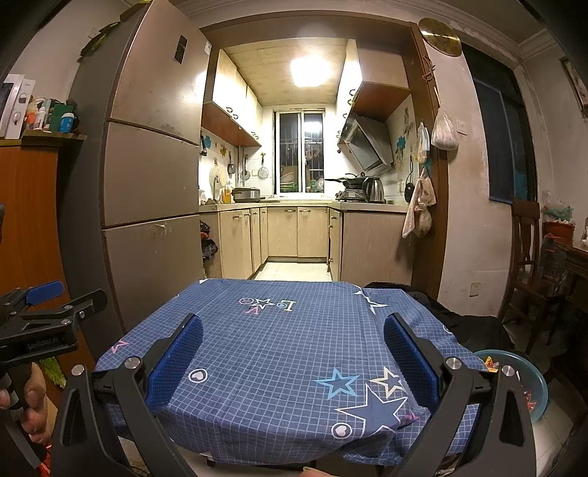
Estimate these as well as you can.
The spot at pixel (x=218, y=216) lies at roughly 145 centimetres from the camera.
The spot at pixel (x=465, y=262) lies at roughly 105 centimetres from the camera.
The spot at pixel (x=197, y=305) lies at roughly 59 centimetres from the camera.
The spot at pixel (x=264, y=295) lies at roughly 68 centimetres from the camera.
